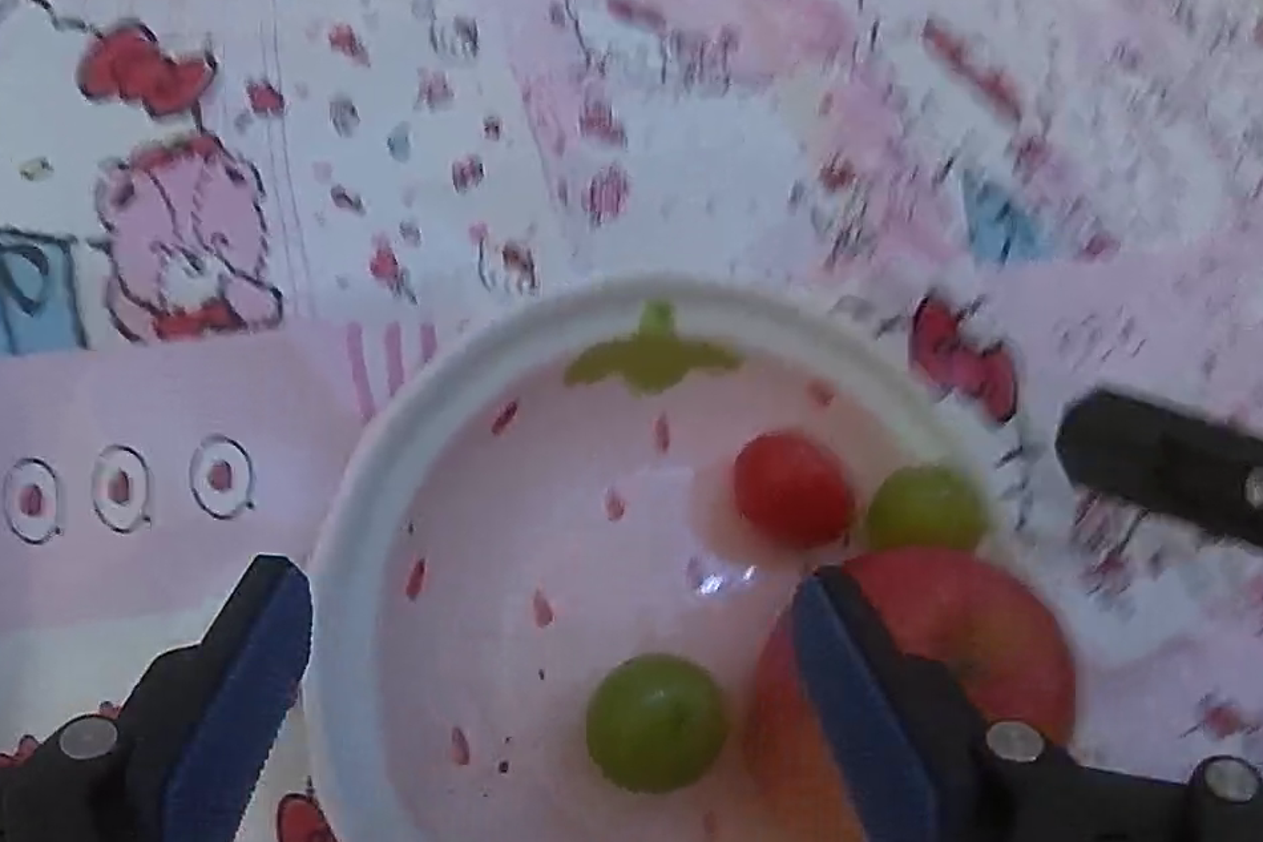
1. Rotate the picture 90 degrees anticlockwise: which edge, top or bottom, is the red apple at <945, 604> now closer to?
top
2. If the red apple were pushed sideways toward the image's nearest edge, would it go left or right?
right
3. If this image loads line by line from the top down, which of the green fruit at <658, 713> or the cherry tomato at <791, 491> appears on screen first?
the cherry tomato
